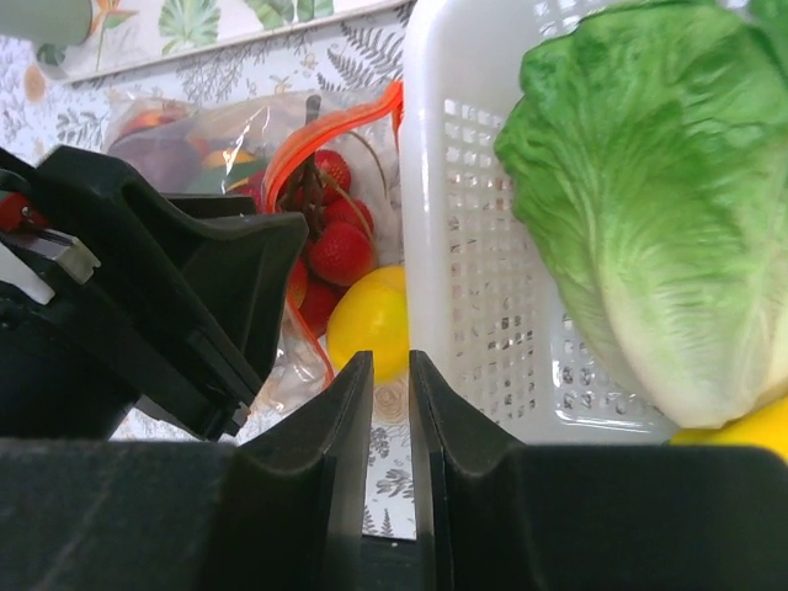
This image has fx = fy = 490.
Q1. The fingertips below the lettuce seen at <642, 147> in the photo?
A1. Yes

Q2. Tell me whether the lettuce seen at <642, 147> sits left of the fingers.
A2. No

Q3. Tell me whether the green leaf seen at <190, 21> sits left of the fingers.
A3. Yes

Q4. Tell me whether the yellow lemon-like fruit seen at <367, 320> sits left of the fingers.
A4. Yes

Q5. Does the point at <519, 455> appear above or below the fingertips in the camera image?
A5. Below

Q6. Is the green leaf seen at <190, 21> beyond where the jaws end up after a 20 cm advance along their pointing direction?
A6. Yes

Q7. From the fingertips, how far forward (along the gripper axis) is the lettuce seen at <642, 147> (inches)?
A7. Approx. 2.6 in

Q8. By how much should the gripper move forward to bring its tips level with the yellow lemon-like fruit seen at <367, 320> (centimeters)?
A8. Approx. 7.3 cm

